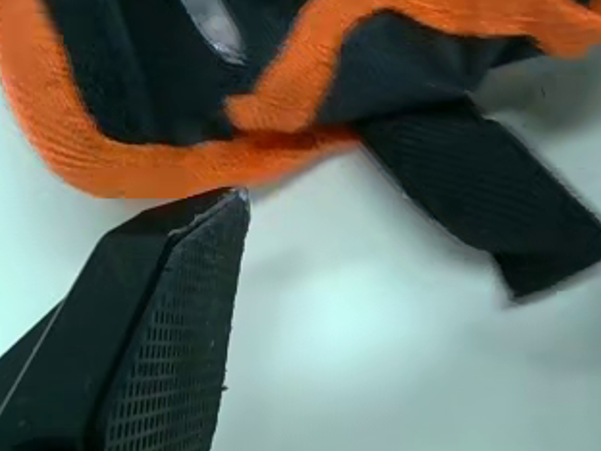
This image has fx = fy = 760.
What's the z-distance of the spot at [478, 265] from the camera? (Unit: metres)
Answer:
0.118 metres
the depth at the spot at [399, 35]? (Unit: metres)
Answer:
0.115 metres
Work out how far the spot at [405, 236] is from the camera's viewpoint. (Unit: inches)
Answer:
4.8 inches
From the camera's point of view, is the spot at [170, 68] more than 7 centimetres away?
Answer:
yes
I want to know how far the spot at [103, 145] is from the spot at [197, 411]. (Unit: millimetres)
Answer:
50 millimetres
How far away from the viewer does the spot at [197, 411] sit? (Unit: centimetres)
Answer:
8.7 centimetres
